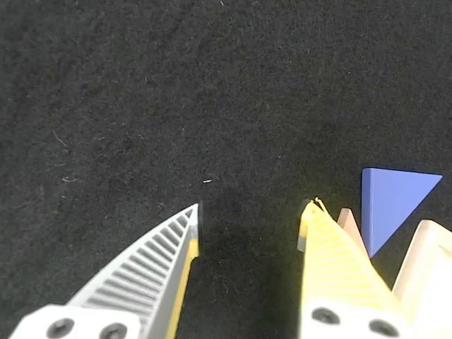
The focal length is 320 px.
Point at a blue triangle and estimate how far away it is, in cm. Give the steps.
Position in the image: (391, 193)
Edges: (362, 178), (406, 217)
Span in pixels = sqrt((406 - 362)**2 + (217 - 178)**2) = 59 px
True span ~ 3.1 cm
Depth = focal length * true span / span in pixels = 320 * 3.1 / 59 = 16.8 cm
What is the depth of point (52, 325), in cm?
6.9
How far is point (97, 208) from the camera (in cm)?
14.5
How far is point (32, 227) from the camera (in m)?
0.139
